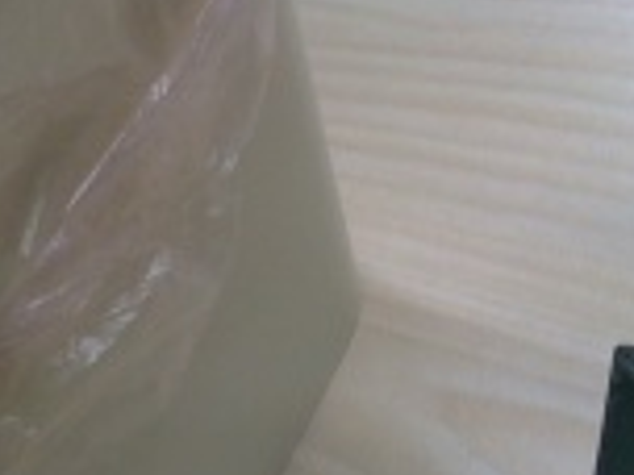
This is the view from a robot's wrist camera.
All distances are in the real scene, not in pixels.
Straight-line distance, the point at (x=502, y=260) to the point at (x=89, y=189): 122 mm.
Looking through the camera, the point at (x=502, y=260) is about 198 mm away.
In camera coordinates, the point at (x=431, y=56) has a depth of 243 mm.
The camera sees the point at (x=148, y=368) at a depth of 119 mm.
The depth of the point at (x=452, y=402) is 179 mm.
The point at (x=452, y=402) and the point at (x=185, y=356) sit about 69 mm from each other.
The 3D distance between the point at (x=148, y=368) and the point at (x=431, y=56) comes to 148 mm.
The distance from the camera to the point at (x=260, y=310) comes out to 156 mm.
